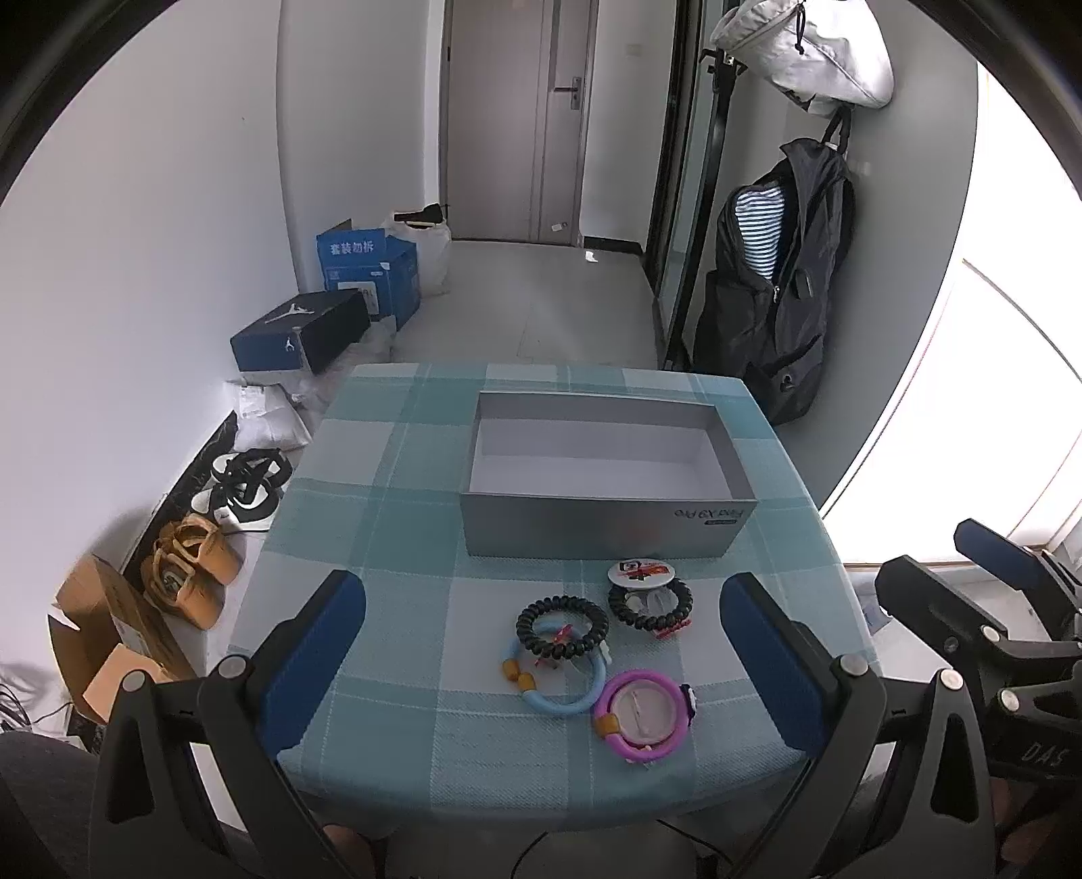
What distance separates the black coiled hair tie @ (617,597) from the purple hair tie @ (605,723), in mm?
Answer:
80
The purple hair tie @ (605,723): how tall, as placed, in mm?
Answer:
18
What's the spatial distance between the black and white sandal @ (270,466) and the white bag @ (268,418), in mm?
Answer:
193
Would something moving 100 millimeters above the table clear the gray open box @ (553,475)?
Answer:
yes
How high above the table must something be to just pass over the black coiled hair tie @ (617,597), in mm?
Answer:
24
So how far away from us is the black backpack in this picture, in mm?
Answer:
502
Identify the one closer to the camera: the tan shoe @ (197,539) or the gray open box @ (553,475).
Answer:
gray open box
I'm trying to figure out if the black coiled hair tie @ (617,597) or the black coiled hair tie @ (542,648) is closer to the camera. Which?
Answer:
black coiled hair tie @ (542,648)
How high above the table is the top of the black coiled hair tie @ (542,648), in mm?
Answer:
26
